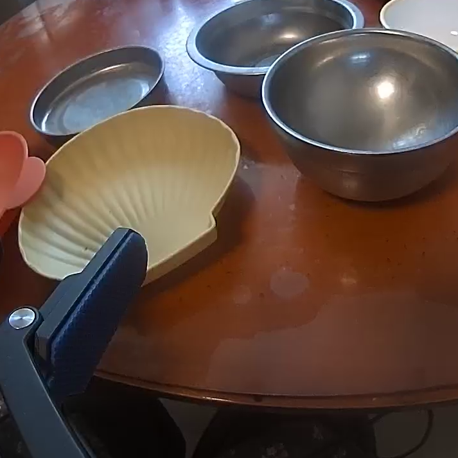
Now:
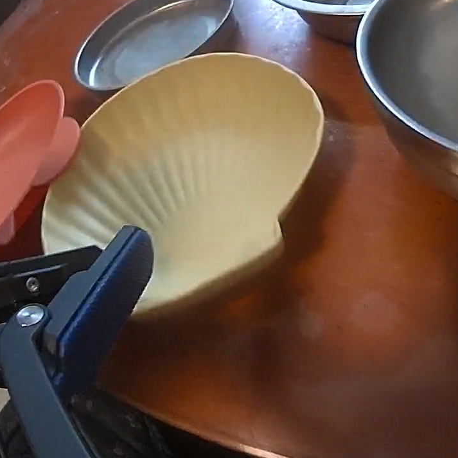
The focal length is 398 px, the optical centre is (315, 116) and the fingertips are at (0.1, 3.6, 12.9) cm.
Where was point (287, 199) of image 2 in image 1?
[216, 202]
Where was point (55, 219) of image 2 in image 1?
[29, 235]
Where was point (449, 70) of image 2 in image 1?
[328, 108]
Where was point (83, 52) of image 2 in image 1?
[36, 106]
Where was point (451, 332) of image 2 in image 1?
[346, 291]
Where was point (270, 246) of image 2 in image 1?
[207, 233]
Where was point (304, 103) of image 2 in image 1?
[225, 139]
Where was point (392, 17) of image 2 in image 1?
[287, 74]
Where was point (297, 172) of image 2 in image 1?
[223, 185]
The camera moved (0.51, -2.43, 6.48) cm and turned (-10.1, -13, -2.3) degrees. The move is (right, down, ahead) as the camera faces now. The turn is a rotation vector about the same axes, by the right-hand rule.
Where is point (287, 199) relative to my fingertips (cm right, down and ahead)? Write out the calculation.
Match in image 1: (216, 202)
Lens distortion: small
With the camera's turn undone = (216, 202) rotated by (10.1, 13, 2.3) degrees = (308, 127)
Parallax in y = 127 - 199 = -72 px
Pixels from centre = 127 - 116 = 11 px
Depth = (focal length * move down - pixels from centre * move ahead) / parallax = (398 * (-2.43) - 11 * 6.48) / (-72) = (-967.14 - 71.28) / (-72) = -1038.42 / (-72) = 14.4 cm
Right of the camera = (x - centre x) * depth / focal length = (287 - 315) * 14.4 / 398 = -1.0 cm
Down from the camera = (y - centre y) * depth / focal length = (199 - 116) * 14.4 / 398 = 3.0 cm
From the fingertips = (right, down, depth) - fingertips = (-1.0, 3.0, 14.4) - (0.1, 3.6, 12.9) = (-1.1, -0.6, 1.5) cm
Would closing now pinch that exact spot? no
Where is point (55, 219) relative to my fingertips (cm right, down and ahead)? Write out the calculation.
Match in image 1: (29, 235)
Lens distortion: too large to triangulate
Depth ≈ 17.0 cm
Right of the camera ≈ -13.6 cm
Down from the camera ≈ 5.4 cm
From the fingertips = (right, down, depth) - fingertips = (-13.6, 5.4, 17.0) - (0.1, 3.6, 12.9) = (-13.7, 1.8, 4.1) cm
Would closing now pinch that exact spot? no
